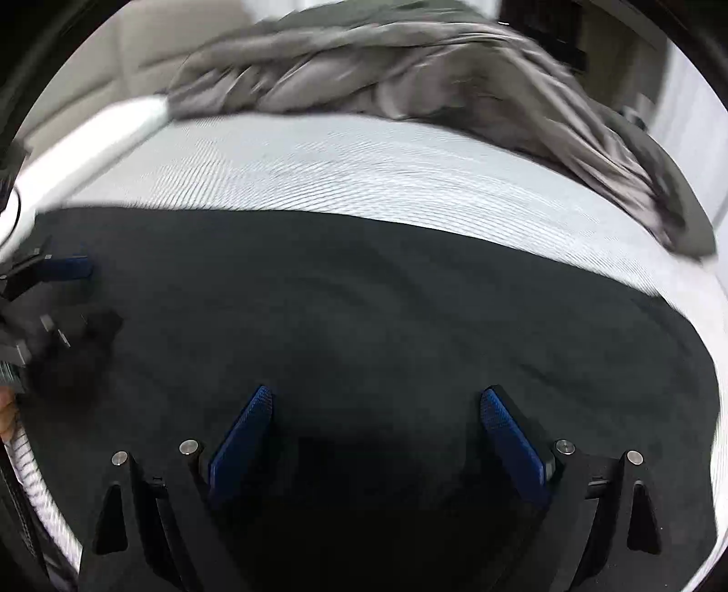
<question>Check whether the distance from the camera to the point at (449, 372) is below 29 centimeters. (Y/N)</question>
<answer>Y</answer>
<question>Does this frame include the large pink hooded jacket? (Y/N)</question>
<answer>N</answer>
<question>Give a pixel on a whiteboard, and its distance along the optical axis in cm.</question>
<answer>The camera can't see the whiteboard from here.</answer>
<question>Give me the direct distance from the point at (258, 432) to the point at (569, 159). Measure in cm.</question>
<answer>67.5 centimeters</answer>
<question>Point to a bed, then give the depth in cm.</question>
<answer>(364, 169), 29.2 centimeters</answer>
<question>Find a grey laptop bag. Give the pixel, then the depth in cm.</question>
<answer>I don't see the grey laptop bag anywhere in the frame.</answer>
